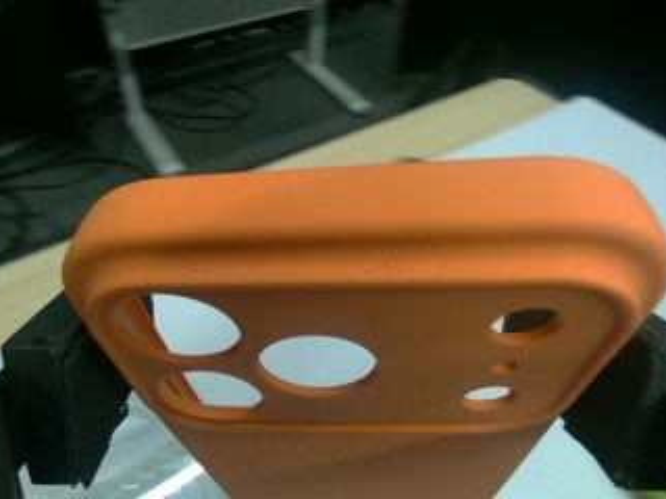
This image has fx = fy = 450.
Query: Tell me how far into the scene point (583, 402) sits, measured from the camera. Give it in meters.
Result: Roughly 0.080 meters.
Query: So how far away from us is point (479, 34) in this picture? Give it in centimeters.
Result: Point (479, 34) sits about 141.6 centimeters away.
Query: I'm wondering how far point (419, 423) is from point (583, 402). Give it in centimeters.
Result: My estimate is 2.9 centimeters.
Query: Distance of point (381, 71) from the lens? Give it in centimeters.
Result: Estimated at 183.4 centimeters.
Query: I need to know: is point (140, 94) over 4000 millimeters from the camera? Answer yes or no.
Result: No
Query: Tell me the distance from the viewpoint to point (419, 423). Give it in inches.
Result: It's roughly 2.9 inches from the lens.
